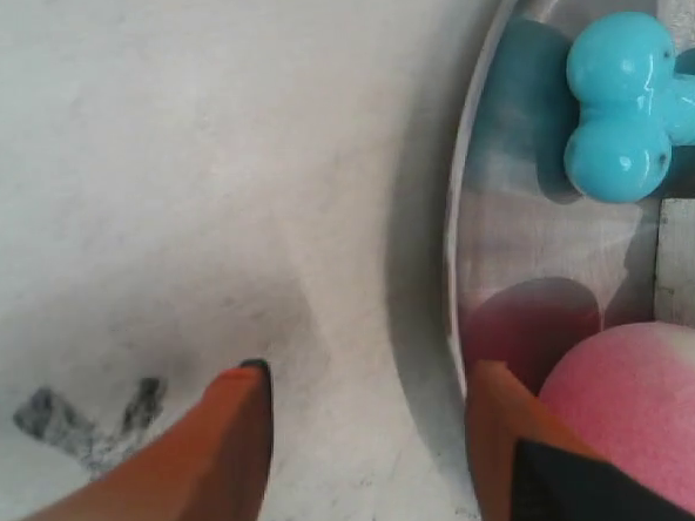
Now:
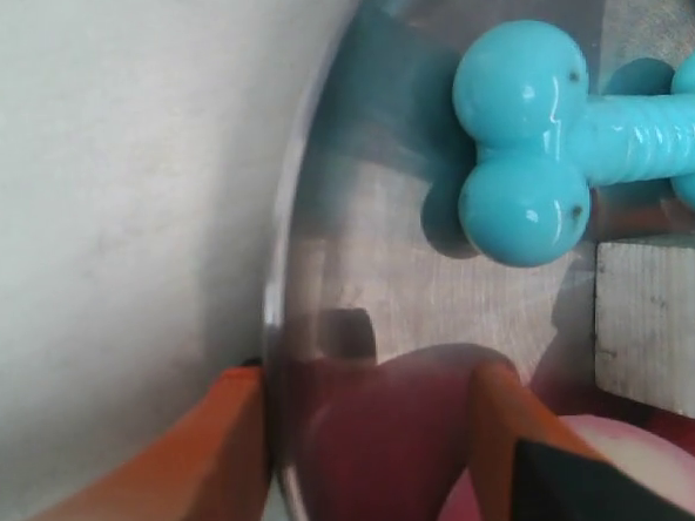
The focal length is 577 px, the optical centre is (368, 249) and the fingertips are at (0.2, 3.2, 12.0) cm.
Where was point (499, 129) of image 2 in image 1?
[603, 93]
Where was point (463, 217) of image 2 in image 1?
[569, 165]
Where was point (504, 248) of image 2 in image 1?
[601, 187]
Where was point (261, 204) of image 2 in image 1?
[430, 141]
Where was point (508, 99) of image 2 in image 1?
[613, 70]
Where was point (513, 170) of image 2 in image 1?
[613, 126]
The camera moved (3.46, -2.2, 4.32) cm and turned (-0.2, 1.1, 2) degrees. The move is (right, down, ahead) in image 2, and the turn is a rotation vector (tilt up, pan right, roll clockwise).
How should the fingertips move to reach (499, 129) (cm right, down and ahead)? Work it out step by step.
In image 1: (603, 93)
Lens distortion: small
Corrected for the turn = (603, 93) rotated by (0.2, -1.1, -2) degrees = (585, 84)
Disparity in x = 585 - 499 = 86 px
Pixels from centre = 585 - 368 = 217 px
Depth = (focal length * move right - pixels from centre * move ahead) / disparity = (577 * 3.46 - 217 * 4.32) / 86 = (1996.42 - 937.44) / 86 = 1058.98 / 86 = 12.3 cm
Right of the camera = (x - centre x) * depth / focal length = (499 - 368) * 12.3 / 577 = 2.8 cm
Down from the camera = (y - centre y) * depth / focal length = (129 - 249) * 12.3 / 577 = -2.6 cm
From the fingertips = (right, down, depth) - fingertips = (2.8, -2.6, 12.3) - (0.2, 3.2, 12.0) = (2.6, -5.8, 0.3) cm
Is that point where the fingertips would close? no
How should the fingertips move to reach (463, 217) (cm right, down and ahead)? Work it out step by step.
In image 1: (569, 165)
Lens distortion: small
Corrected for the turn = (569, 165) rotated by (0.2, -1.1, -2) degrees = (554, 157)
Disparity in x = 554 - 463 = 91 px
Pixels from centre = 554 - 368 = 186 px
Depth = (focal length * move right - pixels from centre * move ahead) / disparity = (577 * 3.46 - 186 * 4.32) / 91 = (1996.42 - 803.52) / 91 = 1192.9 / 91 = 13.1 cm
Right of the camera = (x - centre x) * depth / focal length = (463 - 368) * 13.1 / 577 = 2.2 cm
Down from the camera = (y - centre y) * depth / focal length = (217 - 249) * 13.1 / 577 = -0.7 cm
From the fingertips = (right, down, depth) - fingertips = (2.2, -0.7, 13.1) - (0.2, 3.2, 12.0) = (2.0, -3.9, 1.1) cm
Is that point where the fingertips would close? no
